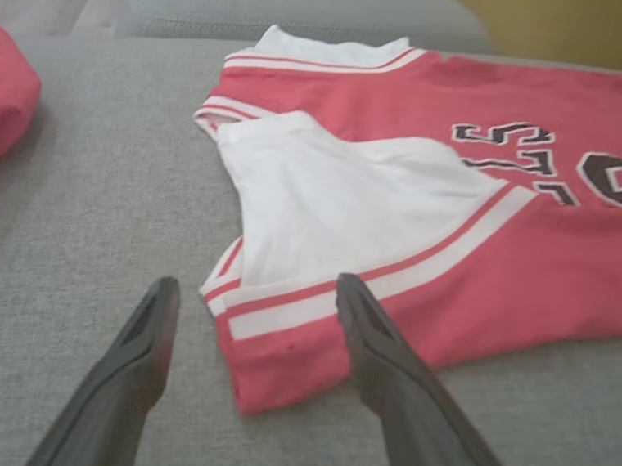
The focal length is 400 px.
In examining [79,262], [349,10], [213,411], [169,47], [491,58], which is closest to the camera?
[213,411]

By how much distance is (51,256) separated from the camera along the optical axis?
154mm

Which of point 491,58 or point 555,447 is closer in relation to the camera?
point 555,447

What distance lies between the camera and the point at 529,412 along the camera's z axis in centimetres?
15.3

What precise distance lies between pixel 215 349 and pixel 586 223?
187mm

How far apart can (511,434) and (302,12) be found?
542 mm

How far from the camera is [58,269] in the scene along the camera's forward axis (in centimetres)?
15.1

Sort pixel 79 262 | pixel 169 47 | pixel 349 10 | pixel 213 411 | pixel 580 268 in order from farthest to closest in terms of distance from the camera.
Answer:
pixel 349 10 > pixel 169 47 > pixel 580 268 > pixel 79 262 > pixel 213 411

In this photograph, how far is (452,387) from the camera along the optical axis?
153 millimetres

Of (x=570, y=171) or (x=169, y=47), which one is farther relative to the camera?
(x=169, y=47)

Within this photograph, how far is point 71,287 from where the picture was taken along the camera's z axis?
147 millimetres

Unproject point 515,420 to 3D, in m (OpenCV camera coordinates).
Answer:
(0.073, 0.068, 0.150)

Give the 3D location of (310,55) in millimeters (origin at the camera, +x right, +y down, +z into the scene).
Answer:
(-1, -151, 350)

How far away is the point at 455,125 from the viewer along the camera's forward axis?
273 millimetres

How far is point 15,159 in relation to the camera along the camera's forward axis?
0.190 m

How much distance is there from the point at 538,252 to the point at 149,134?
206 millimetres

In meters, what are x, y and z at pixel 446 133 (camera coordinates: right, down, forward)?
(0.083, -0.061, 0.264)

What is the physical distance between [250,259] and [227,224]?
35mm

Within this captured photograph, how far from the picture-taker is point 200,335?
14.5 cm

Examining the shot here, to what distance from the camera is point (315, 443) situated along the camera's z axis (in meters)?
0.131

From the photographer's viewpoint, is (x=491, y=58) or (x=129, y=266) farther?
(x=491, y=58)

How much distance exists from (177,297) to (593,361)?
170 mm

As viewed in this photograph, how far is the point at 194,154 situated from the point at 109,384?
0.547 ft
